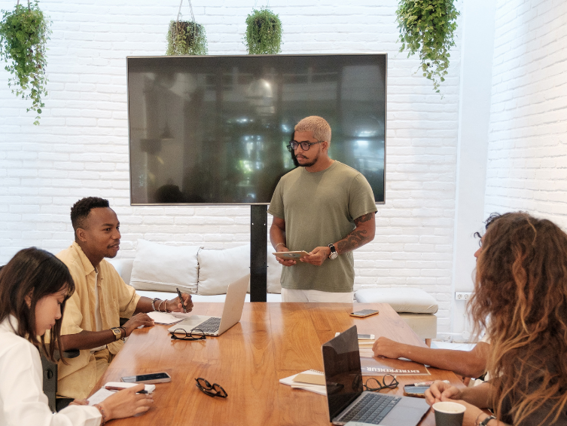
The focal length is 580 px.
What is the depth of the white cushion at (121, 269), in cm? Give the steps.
Opposite edges: (108, 260), (133, 260)
Real size ≈ 21.1 cm
Size in the image = 133 − 108 = 25 px
Depth = focal length × real size / size in the image = 580 × 21.1 / 25 = 489.5 cm
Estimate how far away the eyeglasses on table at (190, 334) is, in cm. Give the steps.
Opposite edges: (170, 333), (205, 334)
Real size ≈ 14.8 cm
Size in the image = √((205 − 170)² + (334 − 333)²) = 35 px
Depth = focal length × real size / size in the image = 580 × 14.8 / 35 = 245.3 cm
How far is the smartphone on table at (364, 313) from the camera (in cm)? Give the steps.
Opposite edges: (352, 316), (377, 310)
Real size ≈ 12.3 cm
Size in the image = √((377 − 352)² + (316 − 310)²) = 26 px
Depth = focal length × real size / size in the image = 580 × 12.3 / 26 = 274.4 cm
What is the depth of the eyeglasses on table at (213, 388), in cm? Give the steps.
Opposite edges: (196, 382), (227, 395)
Real size ≈ 10.4 cm
Size in the image = √((227 − 196)² + (395 − 382)²) = 34 px
Depth = focal length × real size / size in the image = 580 × 10.4 / 34 = 177.4 cm
